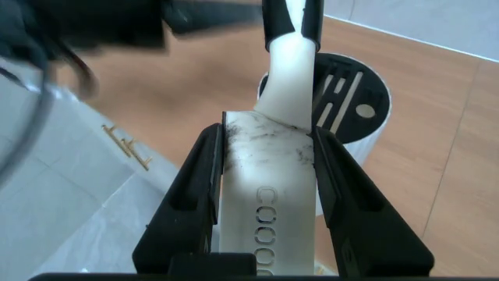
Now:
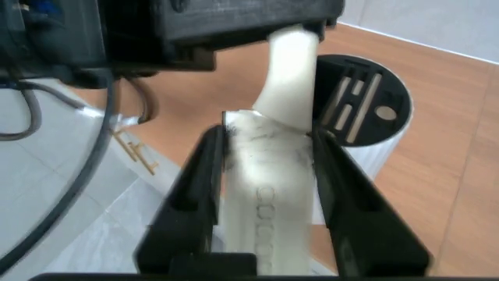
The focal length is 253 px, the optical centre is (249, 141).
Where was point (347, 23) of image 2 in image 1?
[337, 17]
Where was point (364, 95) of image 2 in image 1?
[346, 94]
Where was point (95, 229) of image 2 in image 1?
[92, 223]
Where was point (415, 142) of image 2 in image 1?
[401, 136]
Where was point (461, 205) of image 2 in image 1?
[443, 197]
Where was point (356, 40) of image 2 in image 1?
[347, 35]
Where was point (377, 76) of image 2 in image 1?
[359, 74]
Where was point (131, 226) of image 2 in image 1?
[128, 220]
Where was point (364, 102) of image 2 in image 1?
[345, 101]
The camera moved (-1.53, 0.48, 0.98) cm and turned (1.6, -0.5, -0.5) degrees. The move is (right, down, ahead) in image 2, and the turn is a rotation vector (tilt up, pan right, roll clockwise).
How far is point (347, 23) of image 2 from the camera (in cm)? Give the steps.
Match in image 1: (337, 17)
Lens distortion: small
With the camera's turn undone = (337, 17) rotated by (-1.6, 0.5, 0.5) degrees = (339, 26)
Parallax in x = 339 - 347 = -8 px, too small to triangulate
Depth by eye ~ 66.3 cm
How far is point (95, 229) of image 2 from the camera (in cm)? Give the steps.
Match in image 1: (92, 223)
Lens distortion: small
With the camera's turn undone = (92, 223) rotated by (-1.6, 0.5, 0.5) degrees = (93, 229)
Parallax in x = 93 - 95 = -2 px, too small to triangulate
Depth by eye ~ 123.3 cm
